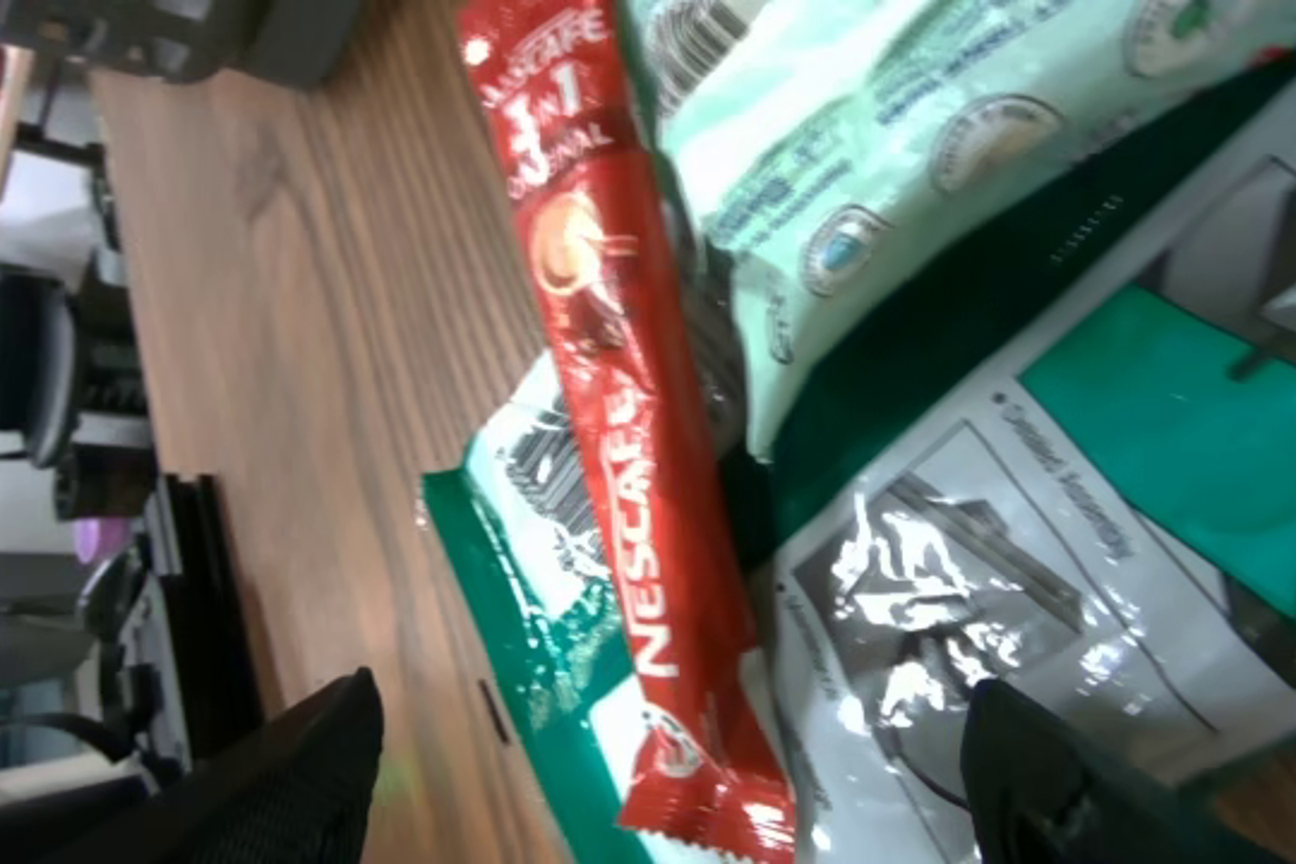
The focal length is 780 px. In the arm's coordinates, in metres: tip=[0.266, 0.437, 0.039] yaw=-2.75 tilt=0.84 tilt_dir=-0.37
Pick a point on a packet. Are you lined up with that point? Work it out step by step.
Packet: pixel (709, 795)
Spot straight below the gripper: (812, 673)
Offset right in the image ≈ -0.014 m
Offset up in the image ≈ -0.019 m
Image right, in the arm's axes = (cos(yaw), sin(yaw)) = (cos(-2.75), sin(-2.75)) = (-0.924, -0.382)
Image up, in the arm's axes = (-sin(yaw), cos(yaw)) = (0.382, -0.924)
Move = offset right × image right + offset up × image up = -0.014 × (-0.924, -0.382) + (-0.019) × (0.382, -0.924) = (0.006, 0.023) m
Target = tip + move = (0.266, 0.437) + (0.006, 0.023) = (0.272, 0.460) m
Length of the move = √(0.006² + 0.023²) = 0.024 m
Lined up (within 0.02 m)? 0.024 ≥ 0.02, so no
